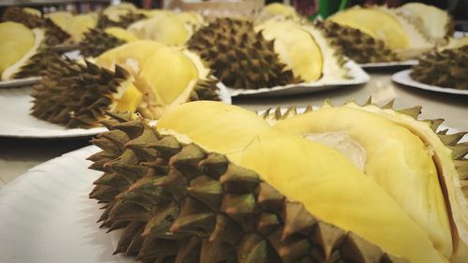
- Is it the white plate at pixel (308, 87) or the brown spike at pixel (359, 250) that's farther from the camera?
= white plate
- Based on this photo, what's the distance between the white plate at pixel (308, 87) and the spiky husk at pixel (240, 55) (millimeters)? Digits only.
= 94
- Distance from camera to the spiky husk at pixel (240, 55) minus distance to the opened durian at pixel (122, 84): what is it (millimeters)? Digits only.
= 153
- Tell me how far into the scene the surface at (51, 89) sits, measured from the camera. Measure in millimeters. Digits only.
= 740
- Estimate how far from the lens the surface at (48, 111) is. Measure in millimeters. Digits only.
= 729
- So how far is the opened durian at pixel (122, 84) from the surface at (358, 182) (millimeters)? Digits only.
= 326
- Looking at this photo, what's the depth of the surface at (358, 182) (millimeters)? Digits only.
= 457
